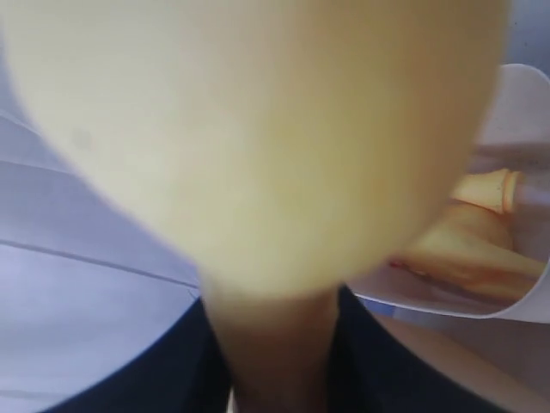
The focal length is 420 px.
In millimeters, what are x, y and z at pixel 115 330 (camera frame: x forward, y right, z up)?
(522, -193, -176)

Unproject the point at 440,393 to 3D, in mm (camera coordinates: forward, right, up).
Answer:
(64, 25, -31)

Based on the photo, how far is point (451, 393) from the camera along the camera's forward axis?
0.064 metres

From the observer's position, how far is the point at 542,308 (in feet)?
0.827

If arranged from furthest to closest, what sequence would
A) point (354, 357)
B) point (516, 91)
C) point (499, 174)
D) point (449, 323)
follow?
point (449, 323) → point (499, 174) → point (516, 91) → point (354, 357)

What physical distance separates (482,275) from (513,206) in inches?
2.55

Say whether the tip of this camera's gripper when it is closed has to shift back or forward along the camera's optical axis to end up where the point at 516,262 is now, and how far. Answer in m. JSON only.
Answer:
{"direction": "forward", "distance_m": 0.208}

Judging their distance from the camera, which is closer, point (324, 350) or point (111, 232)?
point (324, 350)

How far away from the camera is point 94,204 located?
50.3 centimetres

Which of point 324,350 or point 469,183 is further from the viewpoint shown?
point 469,183

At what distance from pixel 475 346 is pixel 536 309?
0.193 meters

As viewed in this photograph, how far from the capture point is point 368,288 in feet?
1.382

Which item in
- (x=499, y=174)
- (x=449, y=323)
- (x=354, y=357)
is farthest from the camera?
(x=449, y=323)

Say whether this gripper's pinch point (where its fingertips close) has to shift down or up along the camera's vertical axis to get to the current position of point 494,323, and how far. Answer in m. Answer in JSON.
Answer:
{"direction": "down", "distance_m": 0.099}

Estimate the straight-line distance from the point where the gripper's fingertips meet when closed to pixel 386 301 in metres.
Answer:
0.258

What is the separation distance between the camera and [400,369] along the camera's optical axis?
71mm

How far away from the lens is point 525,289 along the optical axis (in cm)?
32.8

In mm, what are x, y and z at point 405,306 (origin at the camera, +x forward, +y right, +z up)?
(329, 101, -92)

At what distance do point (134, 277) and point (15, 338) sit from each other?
140mm

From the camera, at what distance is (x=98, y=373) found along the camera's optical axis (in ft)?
1.702

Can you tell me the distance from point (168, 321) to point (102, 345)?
80 millimetres

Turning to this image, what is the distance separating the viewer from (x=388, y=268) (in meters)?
0.469

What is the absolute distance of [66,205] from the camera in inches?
19.40

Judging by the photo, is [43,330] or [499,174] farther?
[43,330]

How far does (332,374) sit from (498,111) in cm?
32.8

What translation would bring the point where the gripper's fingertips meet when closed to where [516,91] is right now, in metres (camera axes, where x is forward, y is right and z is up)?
(0.188, 0.173, 0.100)

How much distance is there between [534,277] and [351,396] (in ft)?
0.999
